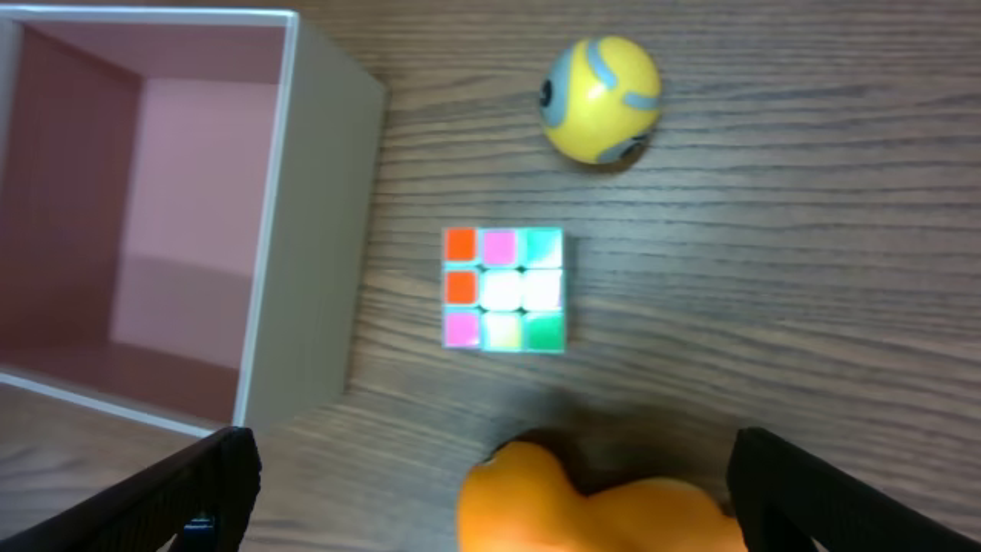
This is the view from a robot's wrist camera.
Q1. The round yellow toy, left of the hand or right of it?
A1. right

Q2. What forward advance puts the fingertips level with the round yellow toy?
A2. 6.1 inches

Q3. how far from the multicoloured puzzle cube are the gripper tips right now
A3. 5.3 inches

